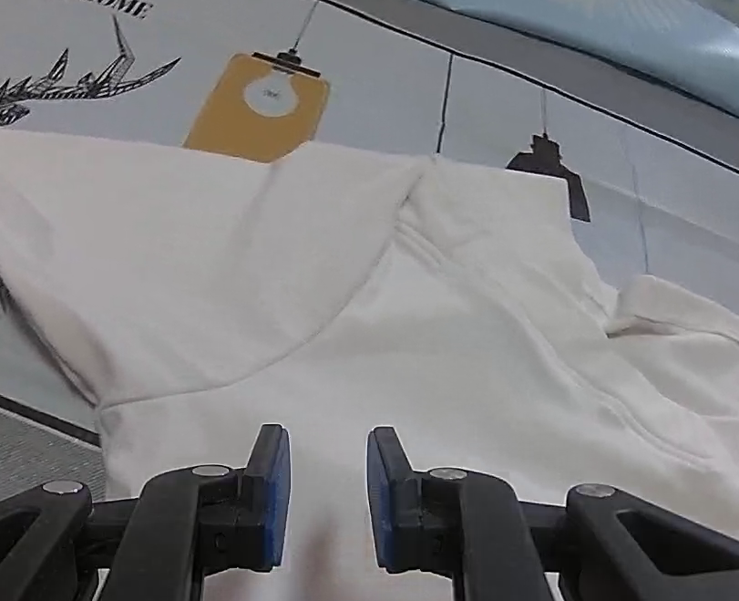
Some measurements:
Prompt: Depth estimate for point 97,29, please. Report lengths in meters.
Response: 0.346 meters

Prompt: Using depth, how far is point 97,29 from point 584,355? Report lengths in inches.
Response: 12.5 inches

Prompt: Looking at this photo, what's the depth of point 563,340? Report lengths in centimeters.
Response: 31.2 centimeters

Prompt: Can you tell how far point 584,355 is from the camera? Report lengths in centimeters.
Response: 31.1 centimeters

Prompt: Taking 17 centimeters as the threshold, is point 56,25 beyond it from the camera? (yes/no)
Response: Yes

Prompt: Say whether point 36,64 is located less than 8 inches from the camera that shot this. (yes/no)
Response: No

